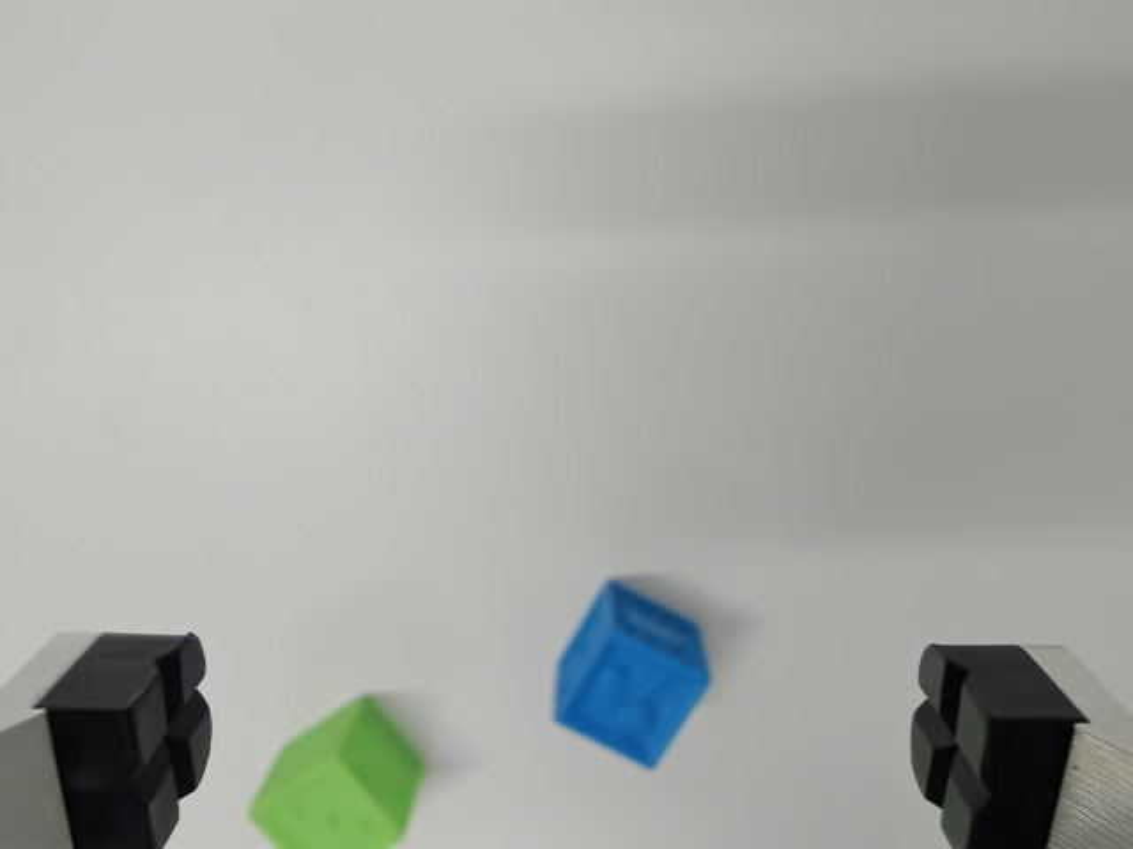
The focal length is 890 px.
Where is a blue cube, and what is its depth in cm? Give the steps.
Location: (632, 674)
Opposite edges: (596, 741), (668, 609)
Span in the image = √((668 - 596)² + (741 - 609)²) = 150 px
Real span ≈ 7.2 cm
Depth = focal length × real span / span in the image = 890 × 7.2 / 150 = 42.7 cm
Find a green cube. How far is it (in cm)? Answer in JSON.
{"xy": [337, 779], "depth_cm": 41.6}
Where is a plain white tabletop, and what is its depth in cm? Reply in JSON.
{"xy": [567, 266], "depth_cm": 41.2}
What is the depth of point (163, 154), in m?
0.402
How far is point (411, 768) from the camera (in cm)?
46.3
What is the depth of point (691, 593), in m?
0.451
